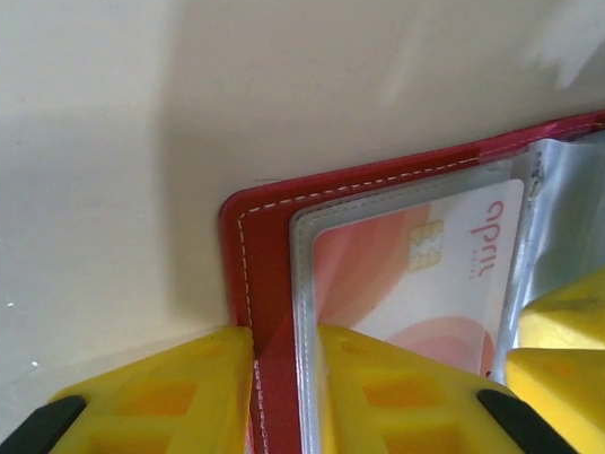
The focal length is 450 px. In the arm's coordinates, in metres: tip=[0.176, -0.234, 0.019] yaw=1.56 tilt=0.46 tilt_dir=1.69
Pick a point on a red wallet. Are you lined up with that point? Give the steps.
Red wallet: pixel (255, 217)
Where the gripper would land: (278, 345)
Error right in the picture ≈ -0.003 m
Error up in the picture ≈ 0.030 m
Picture right, in the arm's axes = (cos(yaw), sin(yaw)) = (cos(1.56), sin(1.56)) = (0.011, 1.000)
Picture up, in the arm's axes = (-sin(yaw), cos(yaw)) = (-1.000, 0.011)
Move = error right × picture right + error up × picture up = -0.003 × (0.011, 1.000) + 0.030 × (-1.000, 0.011) = (-0.030, -0.003) m
Target = tip + move = (0.176, -0.234) + (-0.030, -0.003) = (0.146, -0.237) m
Distance to move = √((-0.030)² + (-0.003)²) = 0.030 m
Lined up (within 0.02 m)? 0.030 ≥ 0.02, so no
